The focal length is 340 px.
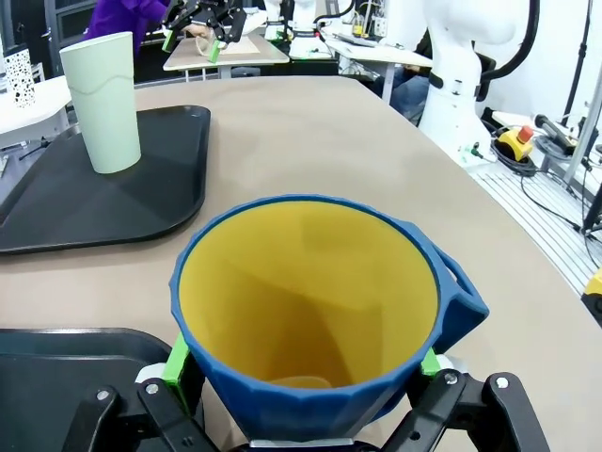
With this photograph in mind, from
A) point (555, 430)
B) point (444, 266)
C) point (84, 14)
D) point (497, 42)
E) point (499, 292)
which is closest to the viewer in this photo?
point (444, 266)

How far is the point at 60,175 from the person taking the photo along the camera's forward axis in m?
0.354

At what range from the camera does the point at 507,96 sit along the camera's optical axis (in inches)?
92.65

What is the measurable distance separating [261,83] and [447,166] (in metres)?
0.441

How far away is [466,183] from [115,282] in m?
0.385

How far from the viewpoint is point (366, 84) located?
6.809 ft

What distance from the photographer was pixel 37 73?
8.471 ft

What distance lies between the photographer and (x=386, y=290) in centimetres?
12.0

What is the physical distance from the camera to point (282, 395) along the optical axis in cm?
6.5

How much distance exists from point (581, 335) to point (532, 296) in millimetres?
58

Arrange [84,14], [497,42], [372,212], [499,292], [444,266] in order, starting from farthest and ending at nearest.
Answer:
[84,14]
[497,42]
[499,292]
[372,212]
[444,266]

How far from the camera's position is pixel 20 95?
640mm

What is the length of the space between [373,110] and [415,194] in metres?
0.274

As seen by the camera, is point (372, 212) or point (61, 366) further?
point (61, 366)

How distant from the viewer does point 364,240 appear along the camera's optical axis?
0.122 metres

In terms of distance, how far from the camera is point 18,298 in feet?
0.679

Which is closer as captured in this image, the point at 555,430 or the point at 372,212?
the point at 372,212

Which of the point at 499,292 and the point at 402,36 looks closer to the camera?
the point at 499,292

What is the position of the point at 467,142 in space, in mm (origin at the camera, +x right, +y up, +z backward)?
(369, 195, -673)

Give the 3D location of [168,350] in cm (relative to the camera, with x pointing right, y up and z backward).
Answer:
(-7.5, -6.8, -17.6)

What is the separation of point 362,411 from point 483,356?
162 mm

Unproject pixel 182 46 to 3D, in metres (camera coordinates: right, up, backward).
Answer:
(-0.739, 1.153, -1.827)

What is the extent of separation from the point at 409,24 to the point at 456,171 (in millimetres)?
3730
